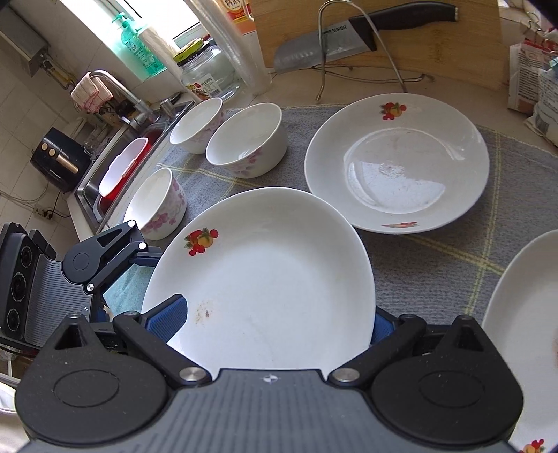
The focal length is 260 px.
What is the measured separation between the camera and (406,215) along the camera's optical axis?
0.658 ft

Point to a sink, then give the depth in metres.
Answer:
(119, 167), 0.669 metres

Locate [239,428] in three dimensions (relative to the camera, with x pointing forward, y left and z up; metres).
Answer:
(0.040, 0.006, -0.037)

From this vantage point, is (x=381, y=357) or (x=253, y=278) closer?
(x=381, y=357)

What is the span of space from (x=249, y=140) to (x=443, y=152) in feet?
0.817

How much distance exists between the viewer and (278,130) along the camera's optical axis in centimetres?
27.0

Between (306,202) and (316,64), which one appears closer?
(306,202)

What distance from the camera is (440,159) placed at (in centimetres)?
20.5

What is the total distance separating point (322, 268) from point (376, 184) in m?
0.128

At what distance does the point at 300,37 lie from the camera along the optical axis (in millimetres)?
278

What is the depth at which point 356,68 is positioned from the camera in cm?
33.7

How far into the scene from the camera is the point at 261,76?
0.411 m

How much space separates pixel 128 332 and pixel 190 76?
21.07 inches

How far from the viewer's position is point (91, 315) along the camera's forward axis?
171mm

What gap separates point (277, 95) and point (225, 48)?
131 mm

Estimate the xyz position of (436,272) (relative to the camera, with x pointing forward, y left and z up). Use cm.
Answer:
(17.4, -13.1, -2.6)

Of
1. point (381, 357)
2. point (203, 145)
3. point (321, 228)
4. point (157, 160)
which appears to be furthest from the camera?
point (157, 160)

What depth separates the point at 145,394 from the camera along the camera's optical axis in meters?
0.046
